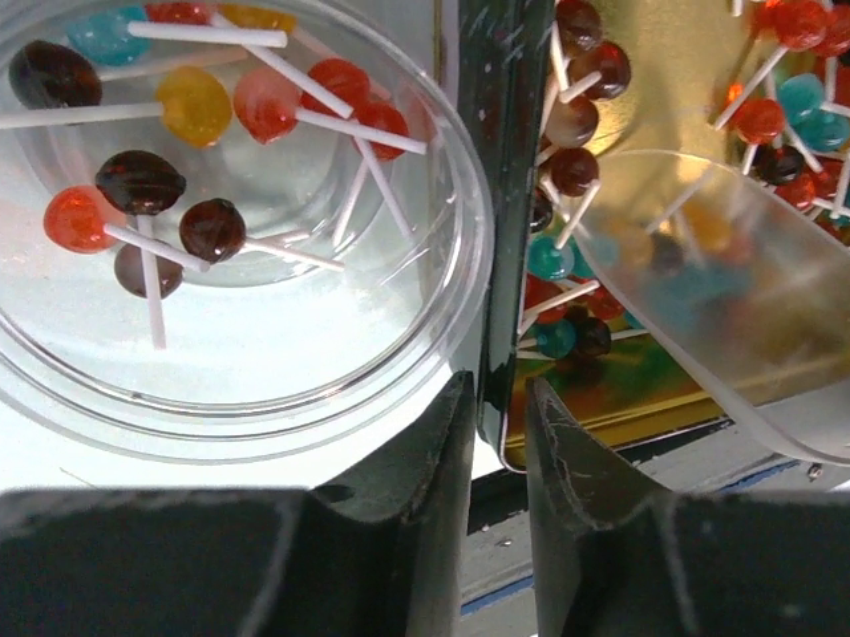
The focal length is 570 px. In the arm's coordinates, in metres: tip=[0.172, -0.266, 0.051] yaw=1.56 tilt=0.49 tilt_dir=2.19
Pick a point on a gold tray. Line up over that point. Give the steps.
Gold tray: at (693, 49)
Spot straight below the gripper: (451, 317)
Error right in the picture ~ 0.080 m
Error up in the picture ~ 0.071 m
Picture right, in the arm's axes = (cos(yaw), sin(yaw)) = (cos(1.56), sin(1.56)) = (0.011, 1.000)
Picture up, in the arm's axes = (-sin(yaw), cos(yaw)) = (-1.000, 0.011)
Move = error right * picture right + error up * picture up = 0.080 * (0.011, 1.000) + 0.071 * (-1.000, 0.011) = (-0.070, 0.081) m
New position = tip + move = (0.172, -0.266) + (-0.070, 0.081) = (0.102, -0.185) m
Length of the move = sqrt((-0.070)**2 + 0.081**2) = 0.107 m
Lined up to begin with (within 0.02 m)? 0.107 >= 0.02, so no
